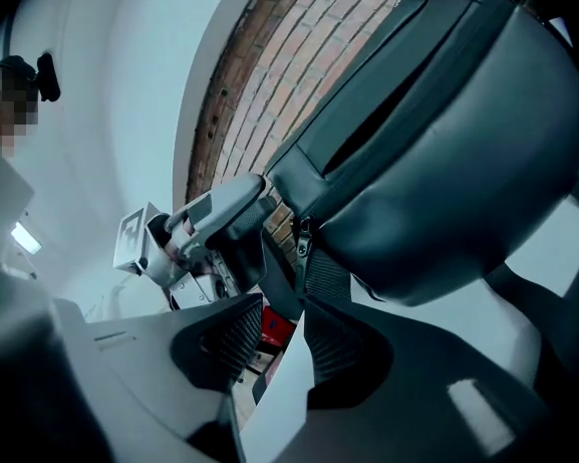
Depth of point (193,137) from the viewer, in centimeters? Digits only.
52.4
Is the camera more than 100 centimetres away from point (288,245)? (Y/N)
N
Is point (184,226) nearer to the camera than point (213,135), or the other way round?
point (184,226)
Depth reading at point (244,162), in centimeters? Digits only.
55.3
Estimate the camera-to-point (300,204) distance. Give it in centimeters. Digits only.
13.4
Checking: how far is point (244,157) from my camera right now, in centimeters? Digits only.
54.1
